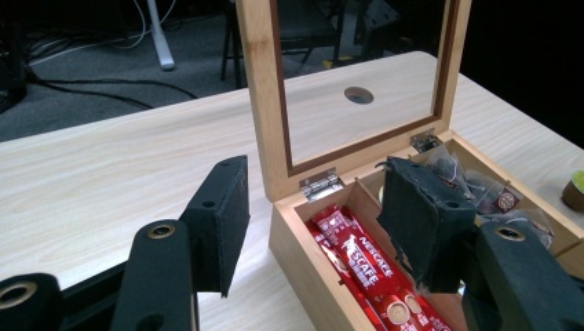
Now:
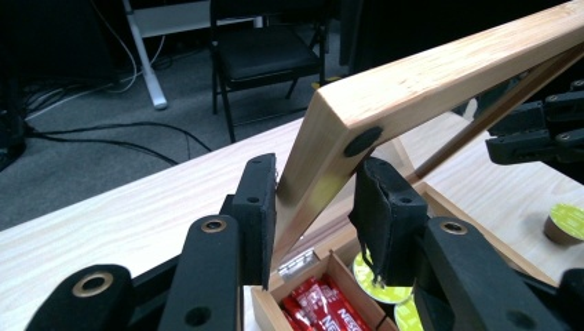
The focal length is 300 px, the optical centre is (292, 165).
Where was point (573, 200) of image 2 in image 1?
out of view
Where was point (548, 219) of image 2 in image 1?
[569, 185]
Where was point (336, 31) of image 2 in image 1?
[353, 11]
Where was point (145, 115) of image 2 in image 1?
[151, 74]
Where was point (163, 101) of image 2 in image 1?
[170, 62]
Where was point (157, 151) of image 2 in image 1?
hidden
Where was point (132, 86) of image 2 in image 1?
[140, 43]
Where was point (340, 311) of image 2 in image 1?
[361, 238]
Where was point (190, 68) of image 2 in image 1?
[200, 32]
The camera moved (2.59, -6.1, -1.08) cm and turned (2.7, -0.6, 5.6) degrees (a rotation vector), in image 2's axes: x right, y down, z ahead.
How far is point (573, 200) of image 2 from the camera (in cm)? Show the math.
In image 1: out of view, so can't triangulate
Depth: about 42.9 cm
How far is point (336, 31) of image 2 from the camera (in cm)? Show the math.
In image 1: (353, 11)
Lens distortion: small
With the camera's turn undone = (353, 11) rotated by (-2.7, 0.6, -5.6) degrees = (341, 23)
Disparity in y = 23 - 31 = -8 px, too small to triangulate
Depth: about 234.8 cm
